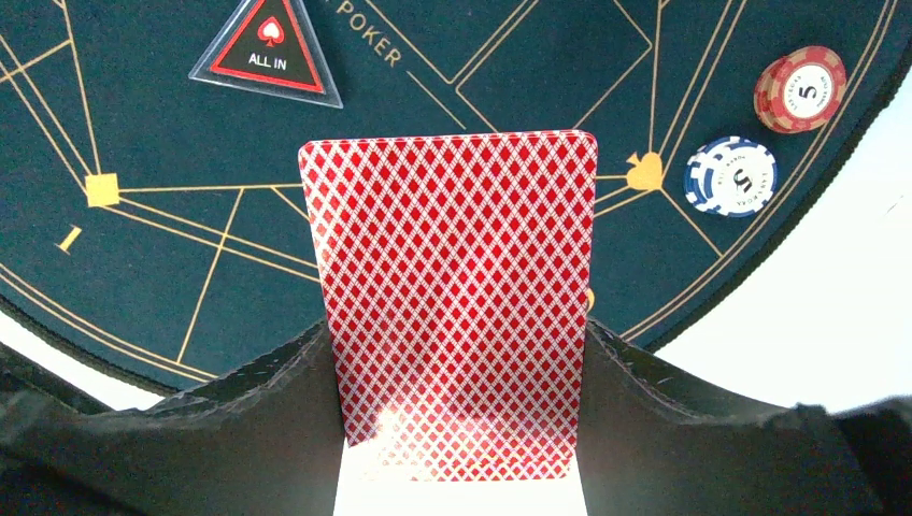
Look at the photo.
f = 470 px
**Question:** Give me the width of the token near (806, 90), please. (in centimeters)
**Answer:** ~4.5 cm

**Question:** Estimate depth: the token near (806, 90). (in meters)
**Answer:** ~0.239 m

